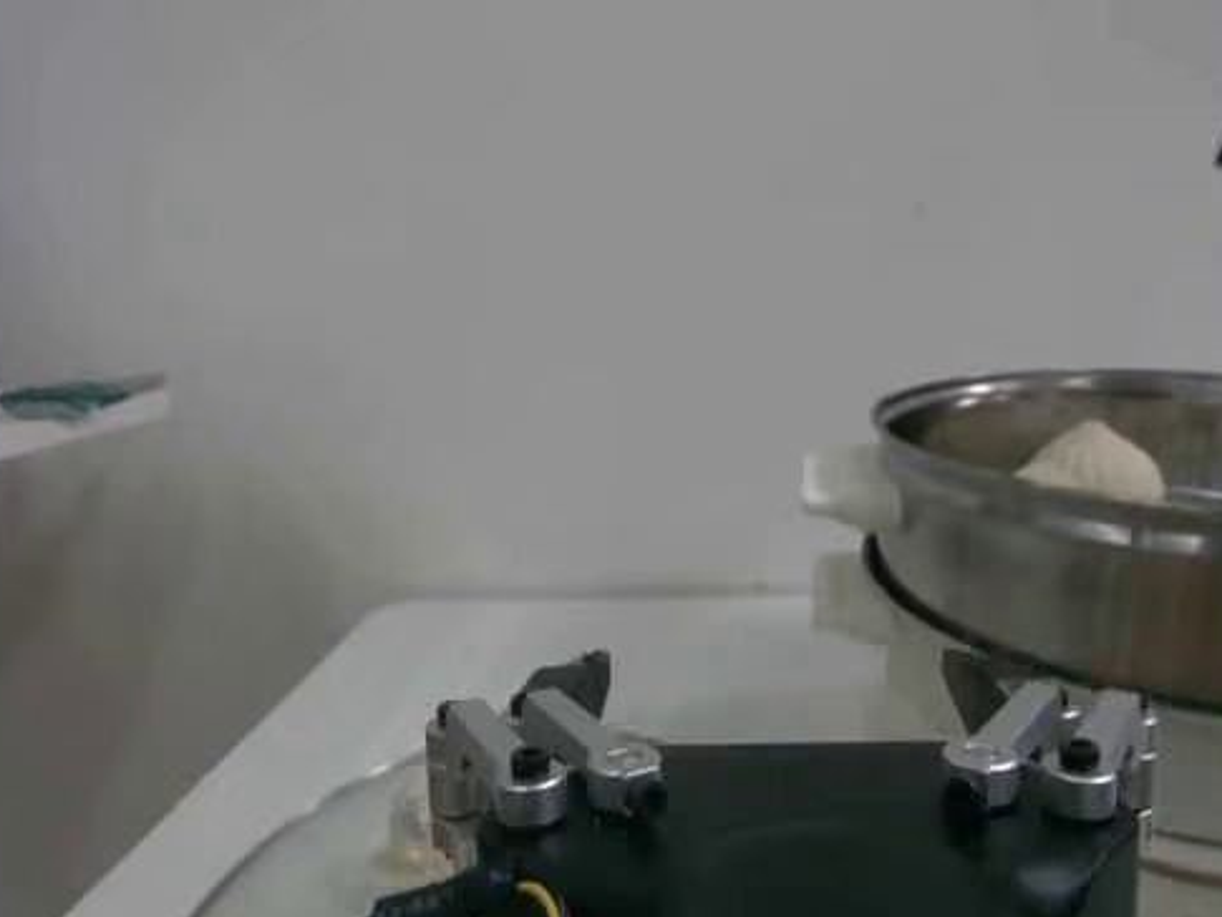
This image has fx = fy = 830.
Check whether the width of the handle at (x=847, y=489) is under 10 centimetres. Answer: Yep.
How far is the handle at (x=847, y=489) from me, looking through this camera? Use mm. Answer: I'd say 382 millimetres.
